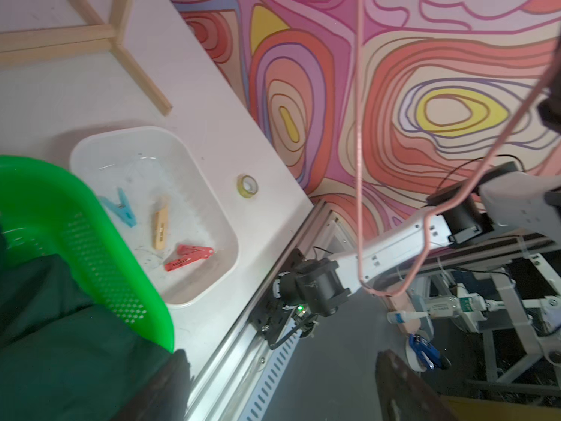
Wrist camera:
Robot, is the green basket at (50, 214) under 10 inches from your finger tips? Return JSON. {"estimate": false}
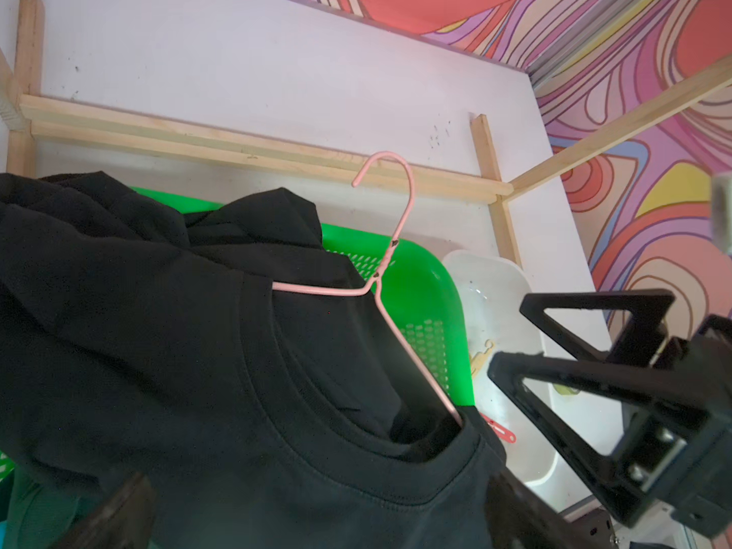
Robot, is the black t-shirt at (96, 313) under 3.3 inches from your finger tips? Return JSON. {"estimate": false}
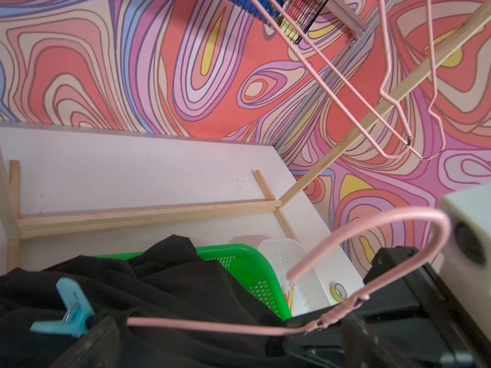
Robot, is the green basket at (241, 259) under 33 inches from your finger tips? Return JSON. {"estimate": true}
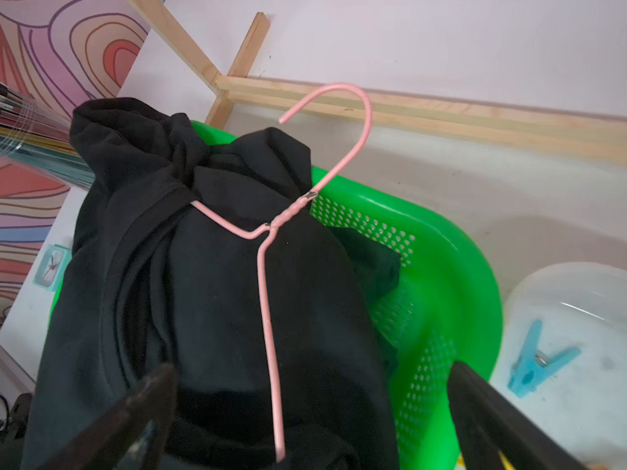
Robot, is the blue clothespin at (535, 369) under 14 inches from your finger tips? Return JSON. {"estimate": true}
